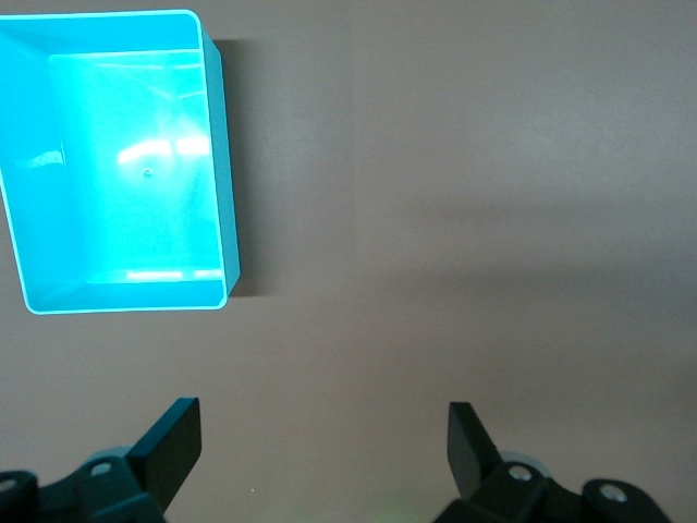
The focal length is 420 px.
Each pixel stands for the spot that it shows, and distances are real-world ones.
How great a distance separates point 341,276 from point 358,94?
240 millimetres

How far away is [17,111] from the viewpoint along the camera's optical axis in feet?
1.606

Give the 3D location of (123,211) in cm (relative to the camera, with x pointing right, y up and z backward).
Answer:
(-31.0, 7.4, -57.0)

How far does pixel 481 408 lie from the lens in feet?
2.078

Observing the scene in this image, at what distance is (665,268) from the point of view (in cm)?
58.9

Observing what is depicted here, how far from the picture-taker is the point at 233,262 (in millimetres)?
552

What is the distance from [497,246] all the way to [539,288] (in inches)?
3.46

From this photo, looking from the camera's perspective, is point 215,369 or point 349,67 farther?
point 215,369

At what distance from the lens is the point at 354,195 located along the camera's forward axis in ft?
1.857

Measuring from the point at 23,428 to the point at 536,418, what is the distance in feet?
2.561

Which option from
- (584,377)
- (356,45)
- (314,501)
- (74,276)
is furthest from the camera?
(314,501)

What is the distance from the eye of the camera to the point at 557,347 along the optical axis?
613 millimetres

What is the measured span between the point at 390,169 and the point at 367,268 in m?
0.137

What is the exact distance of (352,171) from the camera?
0.559m

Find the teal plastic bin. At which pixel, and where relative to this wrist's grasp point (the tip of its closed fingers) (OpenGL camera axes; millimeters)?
(224, 196), offset (-149, 149, -363)

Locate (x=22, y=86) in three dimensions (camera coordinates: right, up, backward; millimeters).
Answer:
(-389, 212, -494)

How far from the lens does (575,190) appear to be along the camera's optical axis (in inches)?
22.26

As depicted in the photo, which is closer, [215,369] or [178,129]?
[178,129]
